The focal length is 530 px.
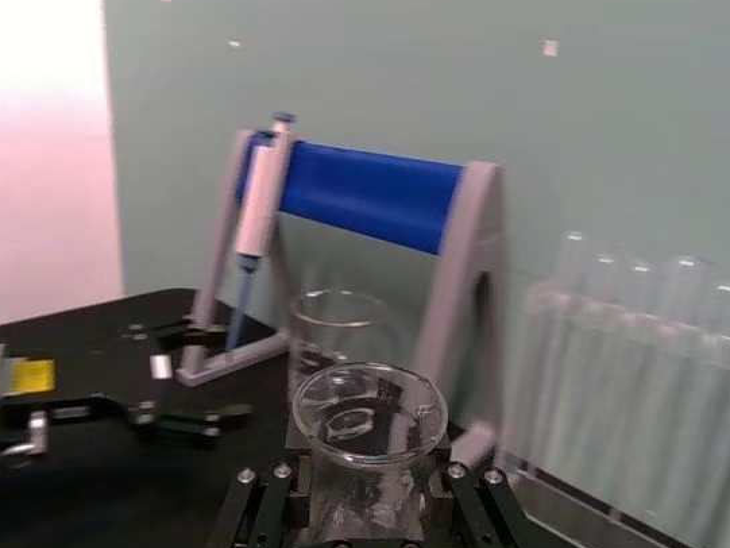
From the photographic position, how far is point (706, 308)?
0.336 m

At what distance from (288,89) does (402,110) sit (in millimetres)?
175

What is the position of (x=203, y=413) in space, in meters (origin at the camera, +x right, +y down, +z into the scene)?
(-0.105, 0.090, 0.339)

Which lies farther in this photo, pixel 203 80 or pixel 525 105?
pixel 203 80

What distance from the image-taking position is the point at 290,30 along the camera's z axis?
60.1 centimetres

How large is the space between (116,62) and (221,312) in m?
0.506

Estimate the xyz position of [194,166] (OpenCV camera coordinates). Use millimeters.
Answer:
(-260, -164, 794)

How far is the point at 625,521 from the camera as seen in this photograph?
433mm

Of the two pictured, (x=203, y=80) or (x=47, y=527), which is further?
(x=203, y=80)

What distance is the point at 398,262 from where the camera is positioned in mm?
562

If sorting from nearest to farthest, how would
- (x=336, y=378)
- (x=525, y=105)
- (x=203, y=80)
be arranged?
(x=336, y=378), (x=525, y=105), (x=203, y=80)

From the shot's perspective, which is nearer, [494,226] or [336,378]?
[336,378]

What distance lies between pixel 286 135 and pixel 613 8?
0.276 m

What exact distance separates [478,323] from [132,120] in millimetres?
741

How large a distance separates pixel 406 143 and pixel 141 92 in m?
0.565

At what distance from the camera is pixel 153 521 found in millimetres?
389

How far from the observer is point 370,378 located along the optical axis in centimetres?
16.6

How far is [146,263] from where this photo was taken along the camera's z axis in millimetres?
977

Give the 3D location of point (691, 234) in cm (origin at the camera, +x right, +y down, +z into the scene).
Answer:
(22.6, -2.8, 37.6)

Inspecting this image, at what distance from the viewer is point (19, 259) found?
0.922 m

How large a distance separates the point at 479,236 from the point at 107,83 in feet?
2.749

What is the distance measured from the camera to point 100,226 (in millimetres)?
999

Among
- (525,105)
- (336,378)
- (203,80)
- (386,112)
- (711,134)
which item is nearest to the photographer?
(336,378)
